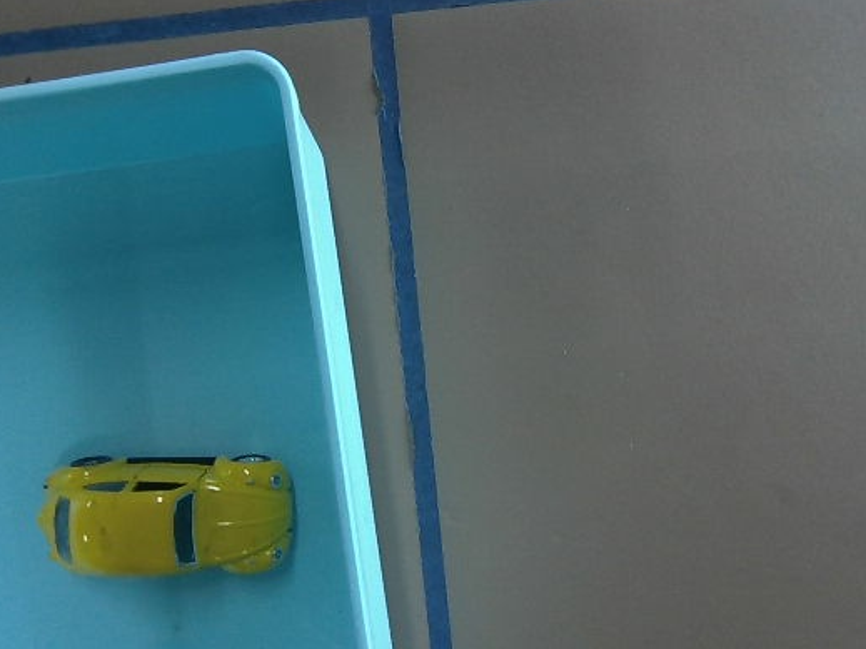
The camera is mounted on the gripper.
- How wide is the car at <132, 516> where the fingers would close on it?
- 2.0 in
